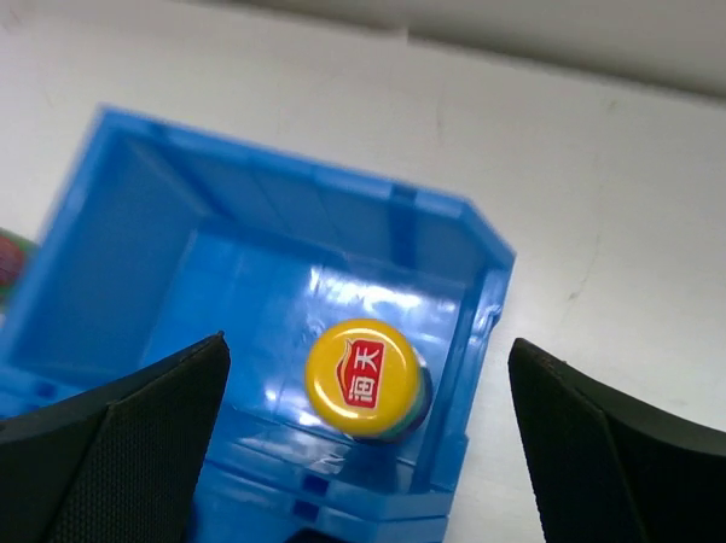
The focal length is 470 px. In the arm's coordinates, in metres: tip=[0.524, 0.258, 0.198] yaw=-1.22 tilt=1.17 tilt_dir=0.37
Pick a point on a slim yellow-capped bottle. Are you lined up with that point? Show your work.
Slim yellow-capped bottle: at (369, 389)
Going straight down, the gripper lands at: (366, 349)
Gap right in the image ≈ 0.002 m
Gap up in the image ≈ -0.014 m
Image right, in the arm's axes = (cos(yaw), sin(yaw)) = (cos(-1.22), sin(-1.22)) = (0.344, -0.939)
Image up, in the arm's axes = (-sin(yaw), cos(yaw)) = (0.939, 0.344)
Move = gap right × image right + gap up × image up = 0.002 × (0.344, -0.939) + (-0.014) × (0.939, 0.344) = (-0.012, -0.007) m
Target = tip + move = (0.524, 0.258) + (-0.012, -0.007) = (0.512, 0.251) m
Length of the move = √((-0.012)² + (-0.007)²) = 0.014 m
Lined up (within 0.02 m)? 0.014 < 0.02, so yes
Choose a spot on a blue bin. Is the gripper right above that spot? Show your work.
Blue bin: at (189, 234)
Going straight down, the gripper lands at: (366, 349)
Gap right in the image ≈ -0.148 m
Gap up in the image ≈ 0.113 m
Image right, in the arm's axes = (cos(yaw), sin(yaw)) = (cos(-1.22), sin(-1.22)) = (0.344, -0.939)
Image up, in the arm's axes = (-sin(yaw), cos(yaw)) = (0.939, 0.344)
Move = gap right × image right + gap up × image up = -0.148 × (0.344, -0.939) + 0.113 × (0.939, 0.344) = (0.055, 0.178) m
Target = tip + move = (0.524, 0.258) + (0.055, 0.178) = (0.579, 0.436) m
Length of the move = √(0.055² + 0.178²) = 0.186 m
Lined up (within 0.02 m)? 0.186 ≥ 0.02, so no
